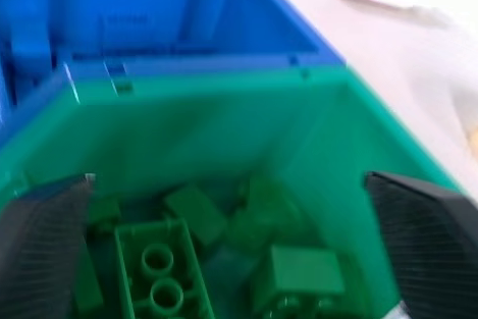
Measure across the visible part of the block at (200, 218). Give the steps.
True size ≈ 3.2 cm
Edges: (179, 189), (217, 242)
Size in pixels = √((217 - 179)² + (242 - 189)²) = 65 px
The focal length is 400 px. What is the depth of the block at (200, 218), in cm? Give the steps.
Depth = focal length × true size / size in pixels = 400 × 3.2 / 65 = 19.7 cm
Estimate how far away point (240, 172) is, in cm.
22.1
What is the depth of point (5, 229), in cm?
6.5
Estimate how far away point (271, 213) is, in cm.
21.4
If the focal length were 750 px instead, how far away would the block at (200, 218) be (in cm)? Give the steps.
Depth = focal length × true size / size in pixels = 750 × 3.2 / 65 = 36.9 cm
